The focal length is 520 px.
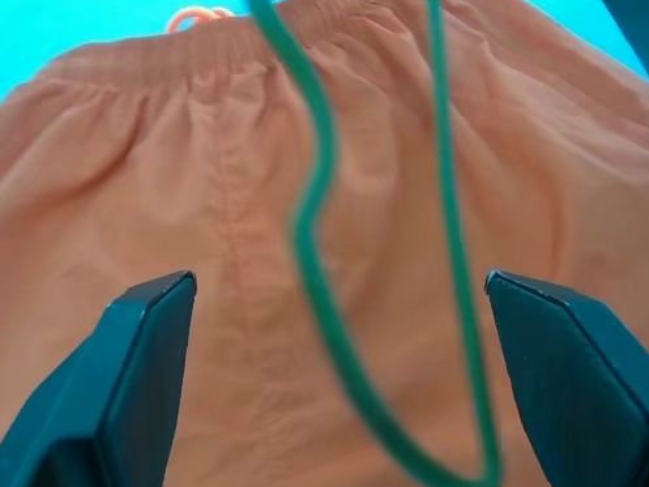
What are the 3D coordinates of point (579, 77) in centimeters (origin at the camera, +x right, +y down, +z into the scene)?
(12.3, -8.0, 25.8)

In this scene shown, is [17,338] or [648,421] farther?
[17,338]

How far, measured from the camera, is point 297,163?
0.787 ft

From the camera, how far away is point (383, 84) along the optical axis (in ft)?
0.865

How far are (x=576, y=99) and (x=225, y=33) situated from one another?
6.93 inches

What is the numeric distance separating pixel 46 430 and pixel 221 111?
215mm

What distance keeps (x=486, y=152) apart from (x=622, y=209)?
6.0cm

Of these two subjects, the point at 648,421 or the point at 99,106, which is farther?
the point at 99,106

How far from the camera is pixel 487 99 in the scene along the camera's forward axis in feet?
0.828

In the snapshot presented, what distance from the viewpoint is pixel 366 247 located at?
8.79 inches

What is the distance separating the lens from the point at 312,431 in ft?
0.626

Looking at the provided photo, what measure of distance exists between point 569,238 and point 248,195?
0.447ft

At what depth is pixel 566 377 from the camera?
0.080m

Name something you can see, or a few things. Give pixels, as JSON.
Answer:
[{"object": "wire hanger", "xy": [307, 226]}]

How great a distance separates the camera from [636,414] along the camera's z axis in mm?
65

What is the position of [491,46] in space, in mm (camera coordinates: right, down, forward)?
(85, -101, 272)

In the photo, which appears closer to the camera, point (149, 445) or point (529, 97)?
point (149, 445)

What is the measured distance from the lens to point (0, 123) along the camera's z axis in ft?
0.806
